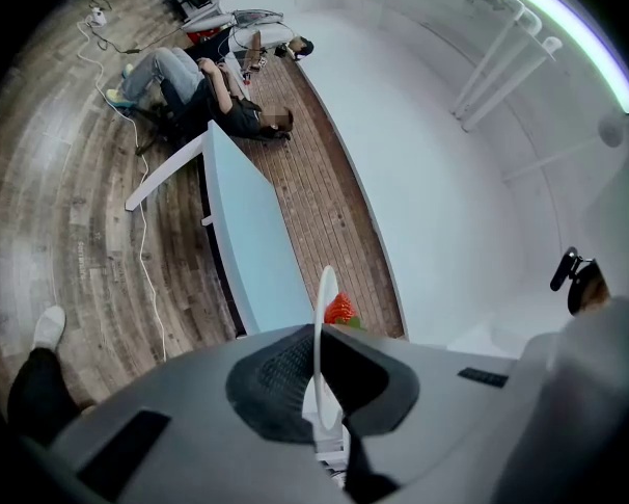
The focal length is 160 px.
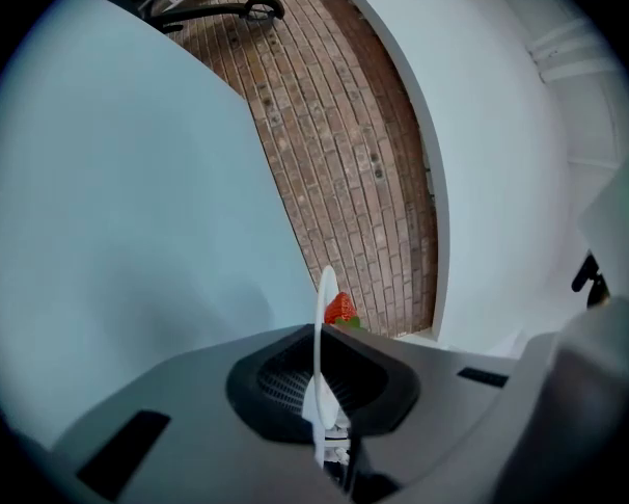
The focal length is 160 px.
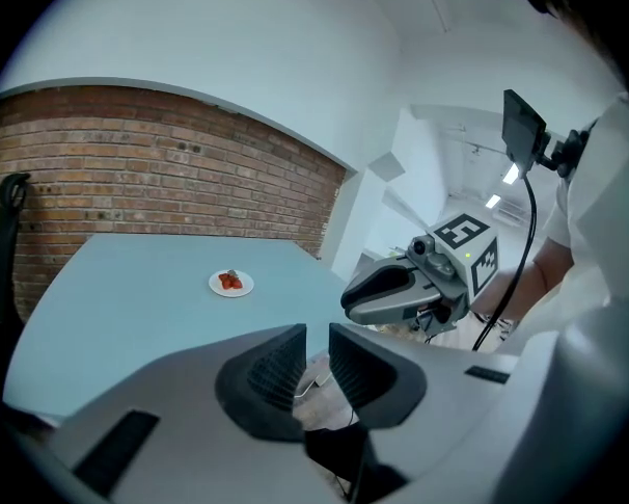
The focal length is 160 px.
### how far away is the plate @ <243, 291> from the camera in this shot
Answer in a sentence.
In camera coordinates, the plate @ <243, 291> has a depth of 0.48 meters.

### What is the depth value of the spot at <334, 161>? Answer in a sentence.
Looking through the camera, the spot at <334, 161> is about 1.11 meters away.

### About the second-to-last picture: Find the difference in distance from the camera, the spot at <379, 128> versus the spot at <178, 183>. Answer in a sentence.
The camera's distance to the spot at <379, 128> is greater than its distance to the spot at <178, 183> by 0.33 meters.

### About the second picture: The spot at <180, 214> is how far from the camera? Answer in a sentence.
The spot at <180, 214> has a depth from the camera of 0.19 meters.

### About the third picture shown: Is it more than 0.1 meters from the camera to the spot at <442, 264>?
yes

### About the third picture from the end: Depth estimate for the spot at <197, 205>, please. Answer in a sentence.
The spot at <197, 205> lies at roughly 1.24 meters from the camera.

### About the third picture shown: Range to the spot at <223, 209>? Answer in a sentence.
The spot at <223, 209> lies at roughly 0.78 meters from the camera.

